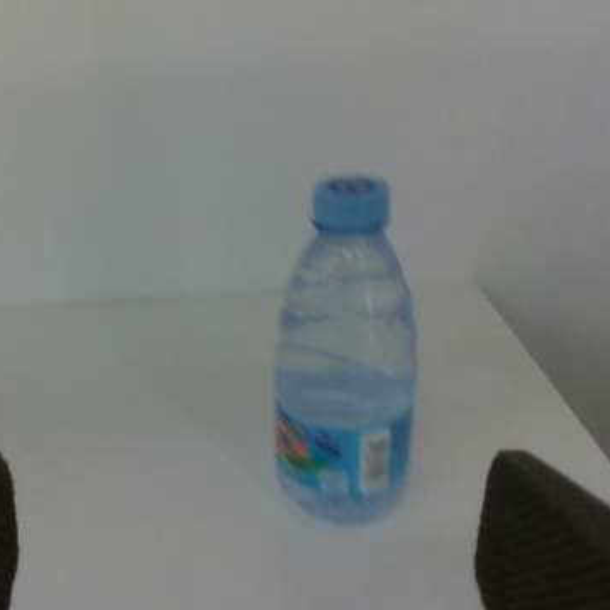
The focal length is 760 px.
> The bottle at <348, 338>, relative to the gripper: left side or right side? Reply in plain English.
In this image, the bottle at <348, 338> sits on the gripper's right.
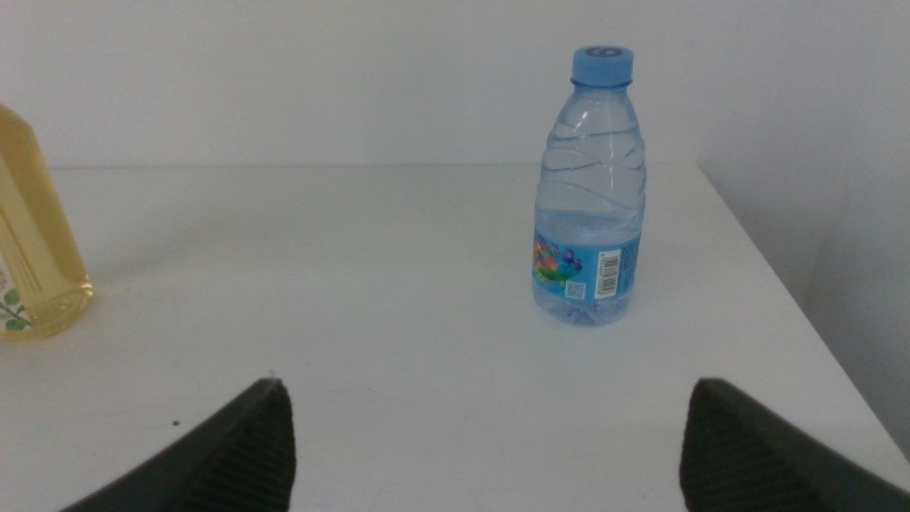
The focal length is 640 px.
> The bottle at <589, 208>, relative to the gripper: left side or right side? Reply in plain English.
In this image, the bottle at <589, 208> sits on the gripper's right.
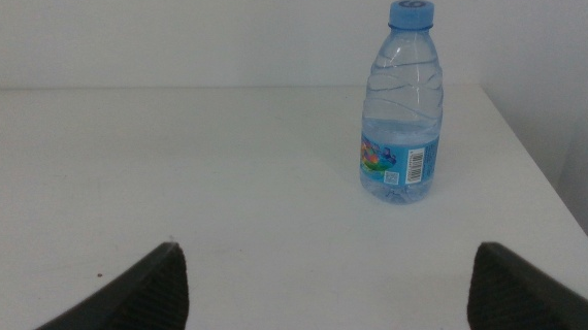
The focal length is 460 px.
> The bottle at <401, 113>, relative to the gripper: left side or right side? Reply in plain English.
In this image, the bottle at <401, 113> sits on the gripper's right.
